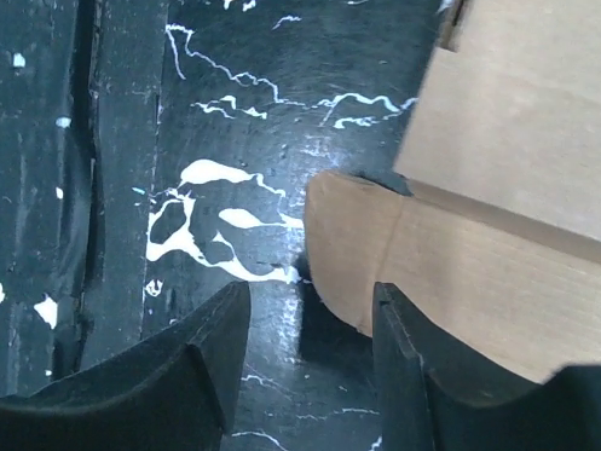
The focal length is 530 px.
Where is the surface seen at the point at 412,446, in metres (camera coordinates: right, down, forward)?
(0.017, 0.033, 0.077)

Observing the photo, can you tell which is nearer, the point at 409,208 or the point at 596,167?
the point at 596,167

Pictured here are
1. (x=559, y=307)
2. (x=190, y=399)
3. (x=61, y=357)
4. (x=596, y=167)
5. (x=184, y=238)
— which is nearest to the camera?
(x=190, y=399)

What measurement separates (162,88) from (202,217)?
0.05 m

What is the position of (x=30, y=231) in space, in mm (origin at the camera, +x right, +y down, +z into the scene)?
(-106, 2, 213)

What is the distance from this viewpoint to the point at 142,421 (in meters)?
0.07

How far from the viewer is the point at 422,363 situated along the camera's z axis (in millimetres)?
83

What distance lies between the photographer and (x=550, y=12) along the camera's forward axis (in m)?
0.11

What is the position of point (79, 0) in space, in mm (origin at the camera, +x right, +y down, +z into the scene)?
(-83, -85, 203)

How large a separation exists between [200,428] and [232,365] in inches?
1.17

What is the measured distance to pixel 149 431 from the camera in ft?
0.23

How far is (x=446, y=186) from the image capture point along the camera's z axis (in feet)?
0.39

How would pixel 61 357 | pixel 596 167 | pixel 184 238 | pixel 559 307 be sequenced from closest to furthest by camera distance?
pixel 596 167, pixel 559 307, pixel 184 238, pixel 61 357

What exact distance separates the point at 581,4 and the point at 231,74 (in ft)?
0.37

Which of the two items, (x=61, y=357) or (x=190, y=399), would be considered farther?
(x=61, y=357)

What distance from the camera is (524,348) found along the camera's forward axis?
6.29 inches

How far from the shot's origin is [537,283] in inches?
6.24

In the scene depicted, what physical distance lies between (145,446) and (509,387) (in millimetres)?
50

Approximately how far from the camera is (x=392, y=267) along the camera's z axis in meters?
0.17

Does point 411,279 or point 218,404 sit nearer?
point 218,404

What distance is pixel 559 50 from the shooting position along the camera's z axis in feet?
0.36

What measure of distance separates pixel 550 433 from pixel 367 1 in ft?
0.53

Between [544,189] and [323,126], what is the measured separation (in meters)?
0.08
